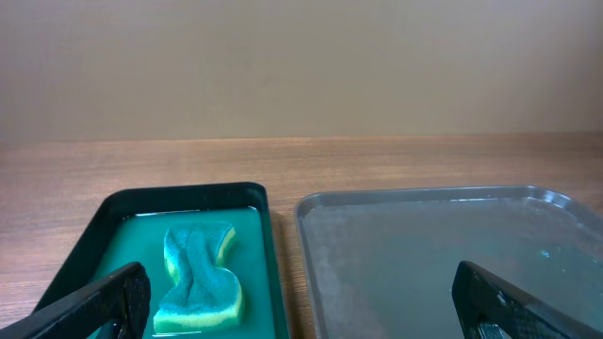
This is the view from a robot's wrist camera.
Could you work out the distance between the spot at pixel (445, 112) and the spot at pixel (86, 147) in metres? Return JSON.
=> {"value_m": 0.697}
Which one's nearer, the spot at pixel (445, 112) or the spot at pixel (181, 77)? Return JSON.
=> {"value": "spot at pixel (181, 77)"}
Find the distance between the spot at pixel (335, 250) and the camera. (in metres) Return JSON.
=> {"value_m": 0.344}
Compared with the spot at pixel (86, 147), is the spot at pixel (101, 272) closer to the camera? Return JSON.
=> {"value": true}
Guess how far the spot at pixel (21, 77) is from the lens. (in metres) Return JSON.
=> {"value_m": 0.464}
depth of the spot at pixel (549, 246)
(in metres) Return JSON.
=> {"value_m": 0.365}
How much is the distance from the spot at pixel (181, 77) to the spot at pixel (335, 250) in metres? Return JSON.
=> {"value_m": 0.383}
For the log: distance between the spot at pixel (21, 77) and the spot at pixel (549, 246) in metres? Return JSON.
=> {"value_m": 0.772}
